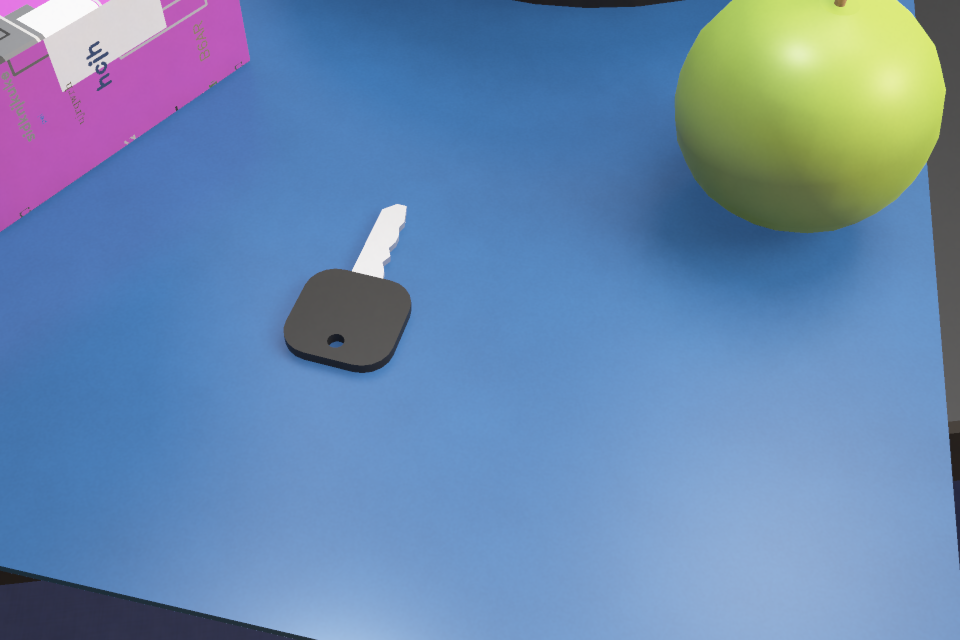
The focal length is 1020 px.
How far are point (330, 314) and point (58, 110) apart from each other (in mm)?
88

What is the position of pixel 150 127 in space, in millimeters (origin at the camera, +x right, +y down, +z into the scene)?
(-92, -53, 282)

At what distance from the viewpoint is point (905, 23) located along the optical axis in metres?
0.229

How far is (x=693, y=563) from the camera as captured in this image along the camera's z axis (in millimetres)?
205

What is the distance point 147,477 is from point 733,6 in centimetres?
17.1

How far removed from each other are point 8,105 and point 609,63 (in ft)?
0.548

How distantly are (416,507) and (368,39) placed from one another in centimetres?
16.2

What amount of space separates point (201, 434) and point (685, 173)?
0.145 meters

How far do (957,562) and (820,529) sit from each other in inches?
1.08

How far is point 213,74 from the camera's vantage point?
0.293 m

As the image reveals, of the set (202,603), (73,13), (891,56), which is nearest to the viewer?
(202,603)

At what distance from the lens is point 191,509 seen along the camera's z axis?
0.689 feet

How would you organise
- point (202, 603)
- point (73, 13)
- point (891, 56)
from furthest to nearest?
point (73, 13)
point (891, 56)
point (202, 603)

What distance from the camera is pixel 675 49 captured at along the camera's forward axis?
31.3 centimetres

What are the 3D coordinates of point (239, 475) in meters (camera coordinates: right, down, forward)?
(-0.051, 0.033, 0.215)

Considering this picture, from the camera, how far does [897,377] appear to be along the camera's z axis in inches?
9.27

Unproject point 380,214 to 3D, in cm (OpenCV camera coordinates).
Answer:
(-2.6, -2.7, 26.2)

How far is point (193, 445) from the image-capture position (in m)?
0.220

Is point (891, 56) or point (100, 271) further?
point (100, 271)

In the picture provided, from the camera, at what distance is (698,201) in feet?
0.888

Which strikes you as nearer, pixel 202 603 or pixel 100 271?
pixel 202 603

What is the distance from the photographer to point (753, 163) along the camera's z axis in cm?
23.2

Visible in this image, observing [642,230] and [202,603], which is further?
[642,230]
